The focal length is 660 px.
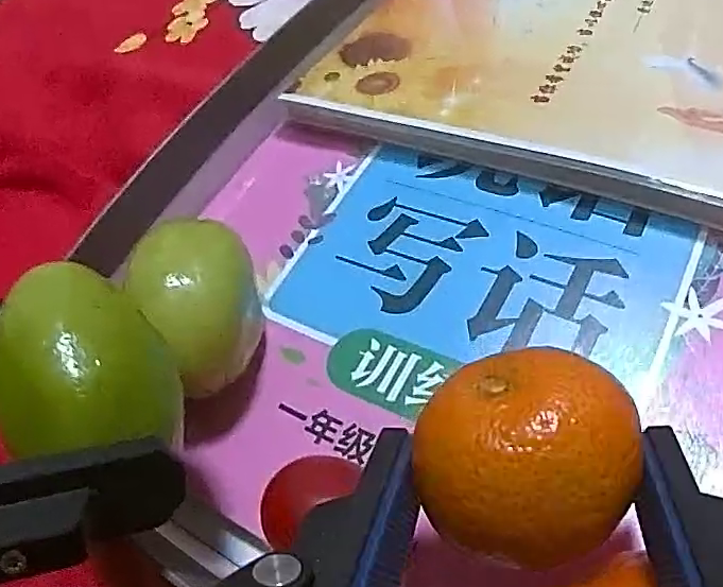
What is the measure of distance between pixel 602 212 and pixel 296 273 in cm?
9.4

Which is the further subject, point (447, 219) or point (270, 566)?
point (447, 219)

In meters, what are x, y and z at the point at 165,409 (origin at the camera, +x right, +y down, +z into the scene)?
(-0.041, 0.023, 0.128)

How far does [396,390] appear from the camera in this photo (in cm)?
16.8

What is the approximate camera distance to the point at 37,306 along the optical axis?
0.12 m

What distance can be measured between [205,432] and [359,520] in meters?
0.09

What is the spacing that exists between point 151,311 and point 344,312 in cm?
5.5

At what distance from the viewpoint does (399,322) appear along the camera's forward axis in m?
0.18

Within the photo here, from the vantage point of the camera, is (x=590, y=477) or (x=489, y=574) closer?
(x=590, y=477)

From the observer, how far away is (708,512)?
81 mm

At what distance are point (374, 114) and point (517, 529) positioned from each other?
6.12 inches

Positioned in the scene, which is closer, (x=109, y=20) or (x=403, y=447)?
(x=403, y=447)

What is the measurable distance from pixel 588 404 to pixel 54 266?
11.2cm

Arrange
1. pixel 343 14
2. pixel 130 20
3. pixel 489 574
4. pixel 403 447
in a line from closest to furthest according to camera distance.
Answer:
pixel 403 447 < pixel 489 574 < pixel 343 14 < pixel 130 20

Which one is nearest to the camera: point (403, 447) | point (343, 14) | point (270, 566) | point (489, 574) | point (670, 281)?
point (270, 566)

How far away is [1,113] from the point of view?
31.7cm

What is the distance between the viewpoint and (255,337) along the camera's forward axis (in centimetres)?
17.4

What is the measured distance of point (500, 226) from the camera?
0.619ft

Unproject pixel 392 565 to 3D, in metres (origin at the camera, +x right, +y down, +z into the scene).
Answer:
(0.003, 0.041, 0.093)

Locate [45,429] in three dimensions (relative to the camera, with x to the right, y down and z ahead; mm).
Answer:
(-64, 26, 116)

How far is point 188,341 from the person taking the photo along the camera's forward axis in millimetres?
160

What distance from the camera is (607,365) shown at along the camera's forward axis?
155mm

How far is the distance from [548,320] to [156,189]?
0.13 meters
